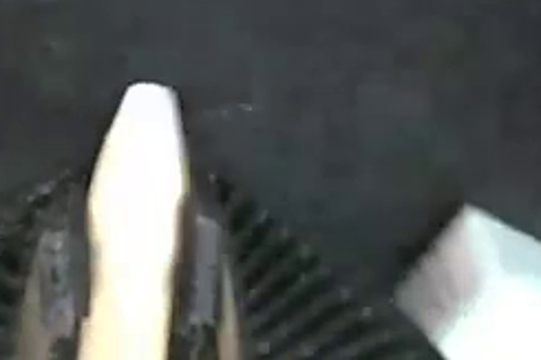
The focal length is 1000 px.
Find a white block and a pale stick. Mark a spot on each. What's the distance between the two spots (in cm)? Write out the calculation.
White block: pixel (506, 312), depth ≈ 11.2 cm
Pale stick: pixel (131, 261), depth ≈ 12.1 cm
Offset in the image plane ≈ 4.3 cm
Depth offset = 12.1 − 11.2 = 0.9 cm
Total distance = √(offset in the image plane² + depth offset²) = √(4.3² + 0.9²) = 4.4 cm
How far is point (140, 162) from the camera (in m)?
0.118
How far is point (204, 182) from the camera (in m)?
0.120
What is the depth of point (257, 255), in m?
0.113
